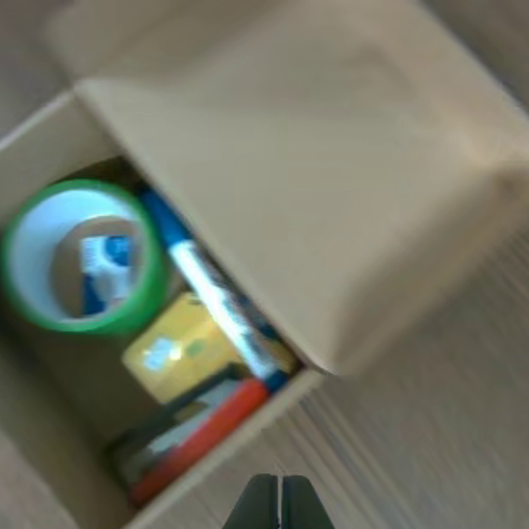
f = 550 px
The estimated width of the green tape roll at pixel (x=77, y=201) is 0.09 m.
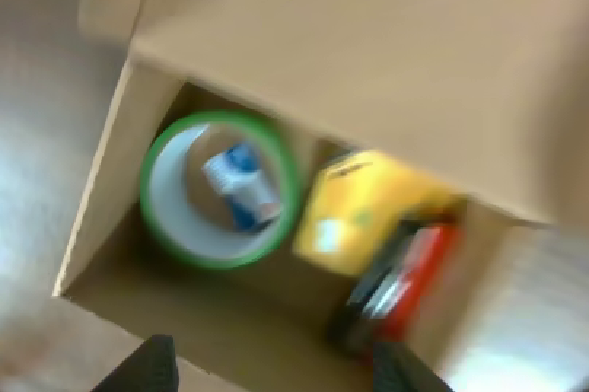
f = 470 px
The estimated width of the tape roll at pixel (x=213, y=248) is 0.09 m.
